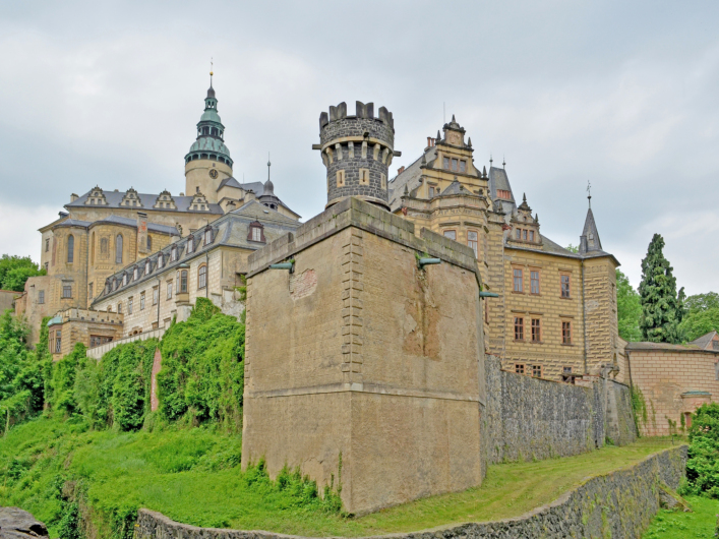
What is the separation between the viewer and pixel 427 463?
1660 centimetres

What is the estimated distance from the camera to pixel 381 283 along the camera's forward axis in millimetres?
16047

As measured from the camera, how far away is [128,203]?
2782 inches

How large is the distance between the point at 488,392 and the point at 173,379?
42.5 feet

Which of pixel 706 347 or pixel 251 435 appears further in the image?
pixel 706 347

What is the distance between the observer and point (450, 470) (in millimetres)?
17408

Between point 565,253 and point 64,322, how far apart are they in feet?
101

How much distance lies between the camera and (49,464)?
94.5ft

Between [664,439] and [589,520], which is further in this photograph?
[664,439]

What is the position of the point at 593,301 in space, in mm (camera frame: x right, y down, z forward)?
(13320, 1824, 38572)

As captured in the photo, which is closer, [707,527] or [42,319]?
[707,527]

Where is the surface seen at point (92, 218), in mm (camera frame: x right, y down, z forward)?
(-26878, -5162, 68043)

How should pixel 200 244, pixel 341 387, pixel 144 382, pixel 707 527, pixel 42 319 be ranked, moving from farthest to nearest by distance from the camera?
1. pixel 42 319
2. pixel 200 244
3. pixel 144 382
4. pixel 707 527
5. pixel 341 387

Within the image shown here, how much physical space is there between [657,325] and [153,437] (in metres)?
34.4

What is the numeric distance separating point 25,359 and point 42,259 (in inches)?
824

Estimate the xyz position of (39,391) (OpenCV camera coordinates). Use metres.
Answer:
(-19.95, 7.57, 42.17)

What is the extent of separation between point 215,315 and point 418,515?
16.8 m

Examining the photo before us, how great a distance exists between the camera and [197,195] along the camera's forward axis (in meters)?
74.4

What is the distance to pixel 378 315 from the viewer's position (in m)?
15.8

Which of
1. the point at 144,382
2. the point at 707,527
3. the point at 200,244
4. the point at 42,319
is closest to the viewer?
the point at 707,527

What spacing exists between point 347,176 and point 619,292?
42.4 m

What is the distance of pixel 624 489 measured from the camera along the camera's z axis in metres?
21.8

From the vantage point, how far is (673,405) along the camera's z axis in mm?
36325
